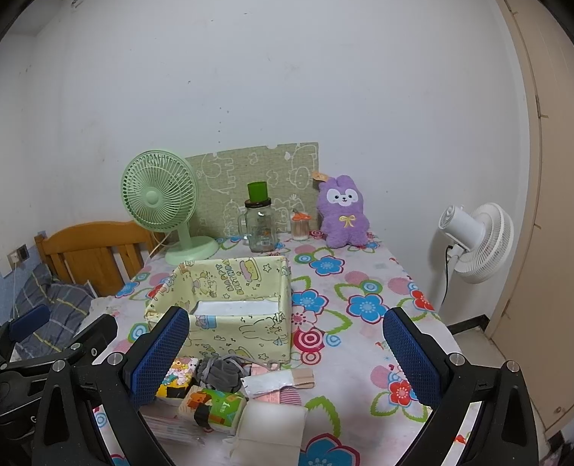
For my depth test, please say which of the surface at (300, 441) and the surface at (421, 184) is the farther object.
=> The surface at (421, 184)
In terms of depth, which comes first from the camera: the white folded cloth near (268, 433) or the surface at (282, 397)?
=> The white folded cloth near (268, 433)
How far off is the surface at (126, 318) from whoever took this picture?
=> 15.0 inches
distance from camera to the surface at (364, 137)?
=> 25.9 inches
Could you check which is nearer to the camera, the surface at (292, 378) or the surface at (151, 266)?
=> The surface at (292, 378)
How far is the white folded cloth near (268, 433) away from the surface at (364, 137)?
=> 29.4 inches
What's the straight distance from the surface at (282, 397) over to the surface at (126, 318)?
=> 14.4 inches
